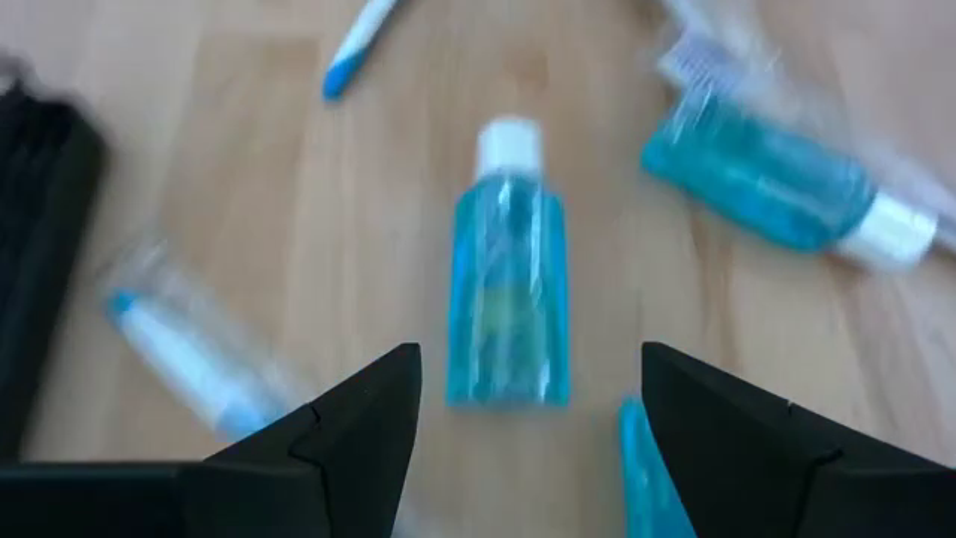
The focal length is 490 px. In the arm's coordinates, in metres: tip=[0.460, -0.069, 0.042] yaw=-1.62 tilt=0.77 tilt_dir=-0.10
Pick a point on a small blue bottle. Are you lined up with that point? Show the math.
Small blue bottle: at (508, 284)
Where the gripper would land if lowered straight down: (515, 379)
Error right in the picture ≈ -0.002 m
Error up in the picture ≈ 0.026 m
Picture right, in the arm's axes = (cos(yaw), sin(yaw)) = (cos(-1.62), sin(-1.62)) = (-0.049, -0.999)
Picture up, in the arm's axes = (-sin(yaw), cos(yaw)) = (0.999, -0.049)
Move = error right × picture right + error up × picture up = -0.002 × (-0.049, -0.999) + 0.026 × (0.999, -0.049) = (0.026, 0.001) m
Goal = tip + move = (0.460, -0.069) + (0.026, 0.001) = (0.486, -0.068) m
Distance to move = √(0.026² + 0.001²) = 0.026 m
Lined up (within 0.02 m)? 0.026 ≥ 0.02, so no
